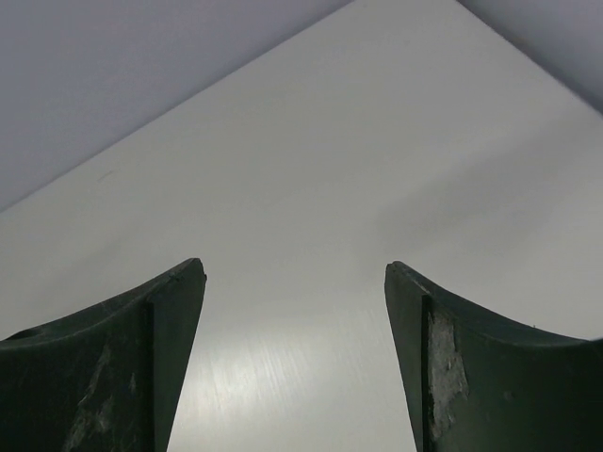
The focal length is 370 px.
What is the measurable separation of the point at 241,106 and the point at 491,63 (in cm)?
34.6

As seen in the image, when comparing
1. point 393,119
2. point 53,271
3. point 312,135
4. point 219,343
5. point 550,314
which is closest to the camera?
point 550,314

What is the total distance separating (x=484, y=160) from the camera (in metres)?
0.384

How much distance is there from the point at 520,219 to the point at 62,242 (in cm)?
63.0

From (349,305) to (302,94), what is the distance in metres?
0.316

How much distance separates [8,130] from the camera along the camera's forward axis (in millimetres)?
579

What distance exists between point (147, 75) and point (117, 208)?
0.216m

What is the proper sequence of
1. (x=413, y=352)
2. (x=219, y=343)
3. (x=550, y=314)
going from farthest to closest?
(x=219, y=343) → (x=550, y=314) → (x=413, y=352)

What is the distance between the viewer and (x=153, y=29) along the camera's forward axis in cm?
53.4

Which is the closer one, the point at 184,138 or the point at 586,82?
the point at 586,82

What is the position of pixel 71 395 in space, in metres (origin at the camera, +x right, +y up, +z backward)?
(-0.044, -0.032, -0.068)

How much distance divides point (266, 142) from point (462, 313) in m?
0.456

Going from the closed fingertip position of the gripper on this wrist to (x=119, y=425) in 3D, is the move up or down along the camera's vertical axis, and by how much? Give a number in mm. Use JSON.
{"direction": "down", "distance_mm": 29}

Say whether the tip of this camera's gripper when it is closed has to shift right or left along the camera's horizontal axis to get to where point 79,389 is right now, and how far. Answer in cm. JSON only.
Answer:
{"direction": "left", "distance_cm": 4.1}

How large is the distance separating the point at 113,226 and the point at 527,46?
62.1 cm

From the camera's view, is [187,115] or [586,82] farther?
[187,115]

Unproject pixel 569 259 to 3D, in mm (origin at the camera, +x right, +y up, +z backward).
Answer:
(224, -31, -314)

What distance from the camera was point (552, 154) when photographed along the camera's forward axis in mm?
361

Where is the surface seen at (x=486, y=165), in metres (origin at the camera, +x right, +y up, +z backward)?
(0.184, 0.060, -0.380)

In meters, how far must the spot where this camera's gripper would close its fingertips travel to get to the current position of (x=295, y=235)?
0.276

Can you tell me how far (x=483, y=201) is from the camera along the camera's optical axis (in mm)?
364

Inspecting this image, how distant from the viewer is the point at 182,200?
0.520 meters

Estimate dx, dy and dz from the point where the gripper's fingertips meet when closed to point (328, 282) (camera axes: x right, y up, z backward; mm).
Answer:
(23, -45, -235)

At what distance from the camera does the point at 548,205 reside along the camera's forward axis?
34.0 centimetres

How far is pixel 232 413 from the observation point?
14.11 inches

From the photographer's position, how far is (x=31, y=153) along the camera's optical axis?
0.622 m

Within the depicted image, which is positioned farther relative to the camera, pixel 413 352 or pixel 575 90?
pixel 575 90
